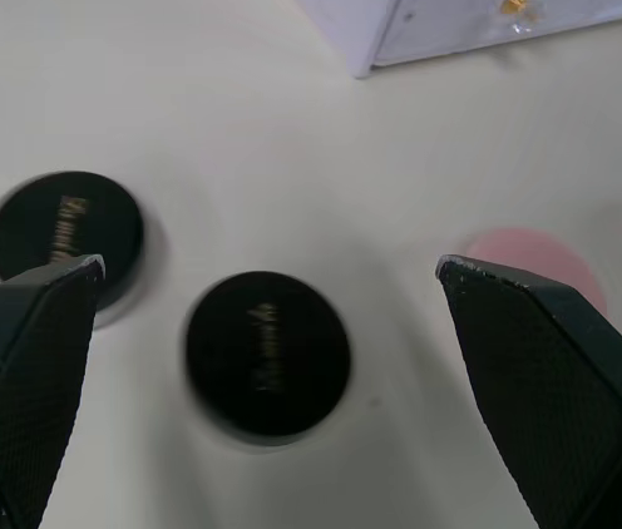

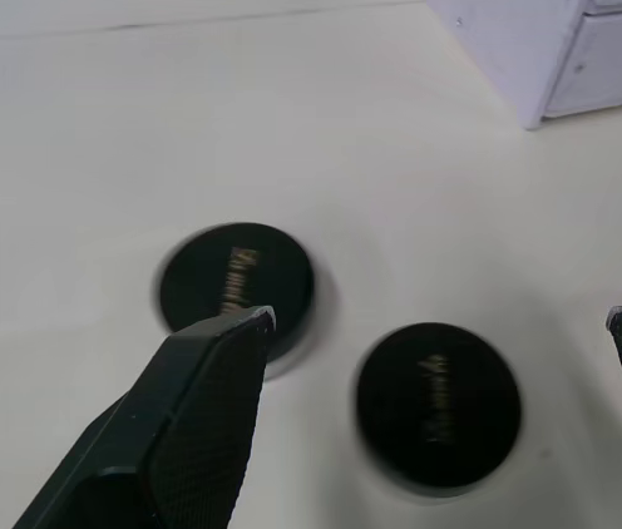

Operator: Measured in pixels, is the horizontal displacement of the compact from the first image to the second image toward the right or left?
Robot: right
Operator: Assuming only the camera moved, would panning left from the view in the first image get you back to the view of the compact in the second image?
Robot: yes
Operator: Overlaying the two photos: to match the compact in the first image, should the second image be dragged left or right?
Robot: left
